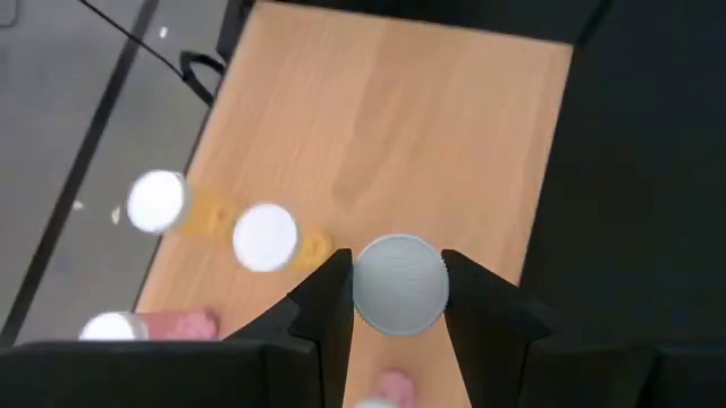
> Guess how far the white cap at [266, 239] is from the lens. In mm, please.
Its depth is about 137 millimetres.
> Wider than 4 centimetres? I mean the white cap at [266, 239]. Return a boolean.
false
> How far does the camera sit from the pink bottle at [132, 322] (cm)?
Somewhere near 14.1 centimetres.
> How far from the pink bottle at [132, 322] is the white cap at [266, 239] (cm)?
Best guess: 6.3 centimetres.
